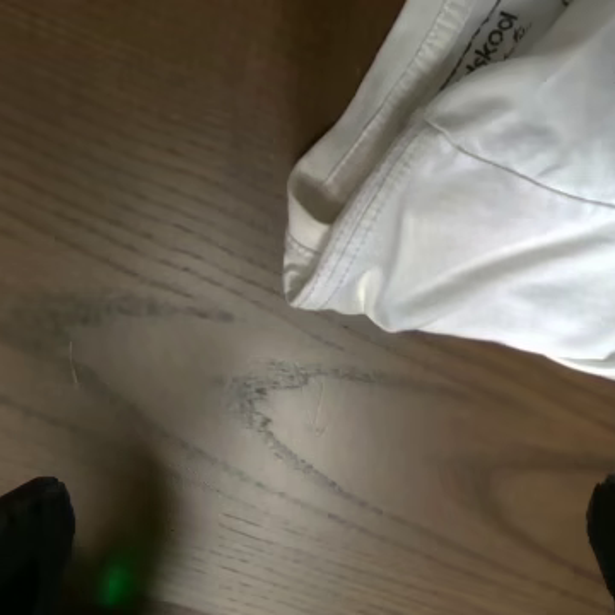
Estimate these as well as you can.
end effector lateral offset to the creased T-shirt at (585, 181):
0.092 meters right
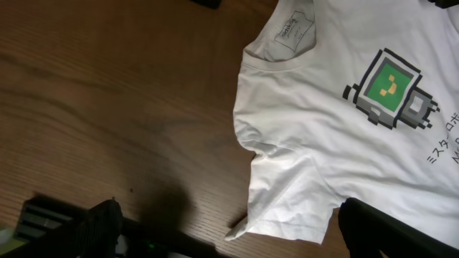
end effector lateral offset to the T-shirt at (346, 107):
0.178 meters right
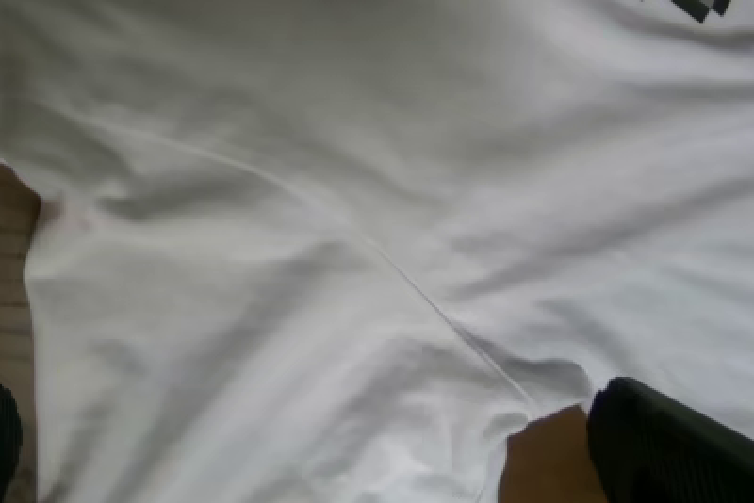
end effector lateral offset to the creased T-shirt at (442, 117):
0.043 meters right
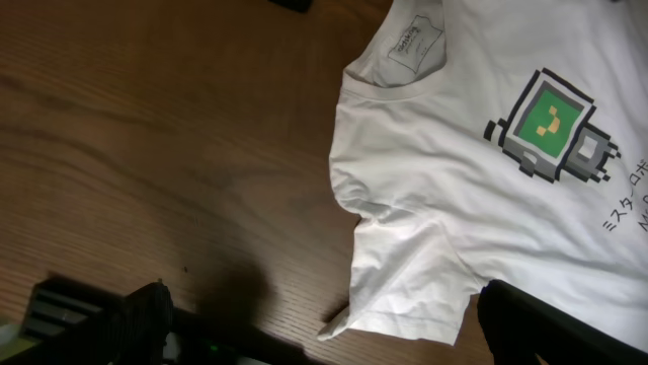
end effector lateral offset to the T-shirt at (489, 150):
0.178 meters right
